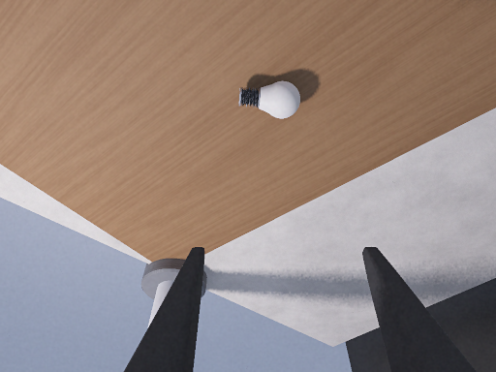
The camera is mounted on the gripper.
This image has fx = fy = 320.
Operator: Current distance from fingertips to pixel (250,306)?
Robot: about 41.8 centimetres
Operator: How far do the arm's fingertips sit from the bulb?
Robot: about 15.7 centimetres
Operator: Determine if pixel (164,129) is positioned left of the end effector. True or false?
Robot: true
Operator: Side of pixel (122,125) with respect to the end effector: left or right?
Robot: left
